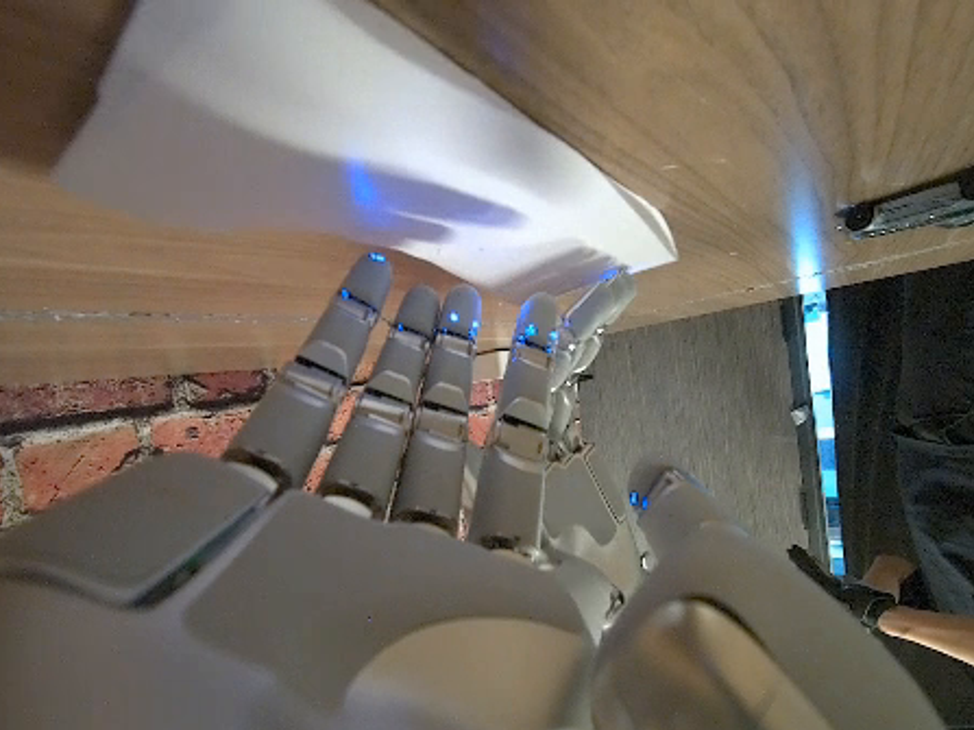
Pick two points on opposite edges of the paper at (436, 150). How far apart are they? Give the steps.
Actual size: about 15.5 cm
Opposite edges: (102, 78), (630, 192)
Size in the image = sqrt((630 - 102)^2 + (192 - 78)^2) = 540 px
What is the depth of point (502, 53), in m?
0.095
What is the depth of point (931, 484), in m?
1.021
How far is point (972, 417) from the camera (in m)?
0.965
